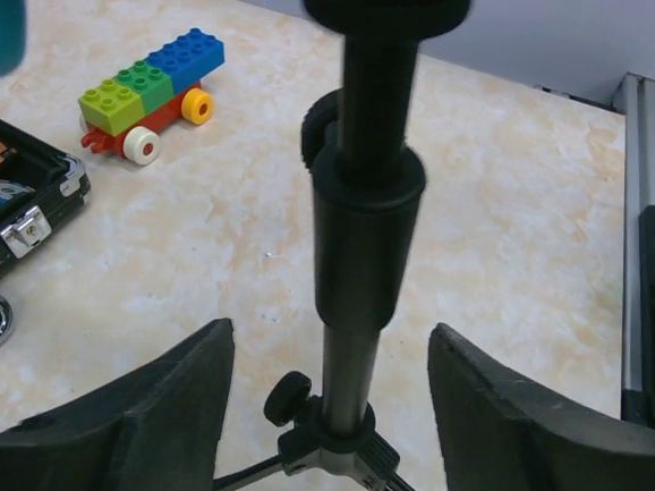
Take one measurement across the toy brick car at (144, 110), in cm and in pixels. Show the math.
Real size ≈ 13.0 cm
Opposite edges: (84, 147), (217, 67)
Size in the image = √((217 - 84)² + (147 - 67)²) = 155 px
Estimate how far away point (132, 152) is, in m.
0.37
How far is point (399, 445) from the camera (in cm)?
27.8
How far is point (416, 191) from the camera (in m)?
0.07
